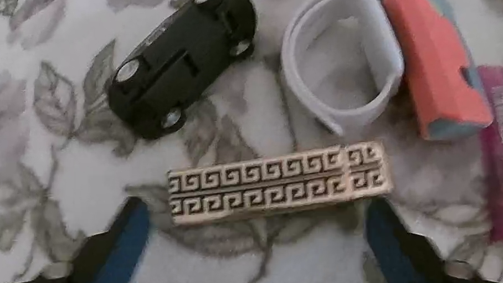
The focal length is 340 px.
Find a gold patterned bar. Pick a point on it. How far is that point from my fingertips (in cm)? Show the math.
Where the fingertips would meet: at (254, 201), depth: about 13.1 cm
Gold patterned bar: at (316, 178), depth: about 11.5 cm
Forward = object depth - fingertip depth = 11.5 - 13.1 = -1.6 cm
Right of the fingertips: about 2.2 cm
Down from the fingertips: about -1.2 cm
Straight-line distance = sqrt(forward^2 + right^2 + down^2) = sqrt((-1.6)^2 + 2.2^2 + (-1.2)^2) = 3.0 cm
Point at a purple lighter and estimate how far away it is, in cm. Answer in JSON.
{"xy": [501, 140], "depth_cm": 11.7}
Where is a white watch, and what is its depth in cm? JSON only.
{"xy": [344, 3], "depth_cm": 13.4}
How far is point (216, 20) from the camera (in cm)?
13.3
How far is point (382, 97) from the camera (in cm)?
11.6
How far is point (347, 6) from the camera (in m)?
0.135
